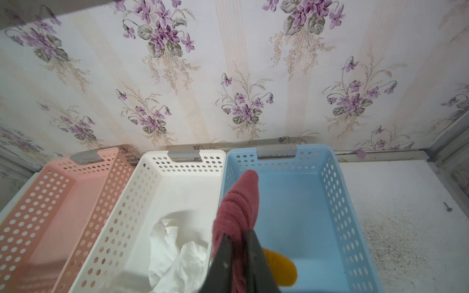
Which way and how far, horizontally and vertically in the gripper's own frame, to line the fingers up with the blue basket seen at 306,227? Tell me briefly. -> Go 134 millimeters to the right and 185 millimeters down.
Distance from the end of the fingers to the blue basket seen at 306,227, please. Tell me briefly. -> 276 millimeters.
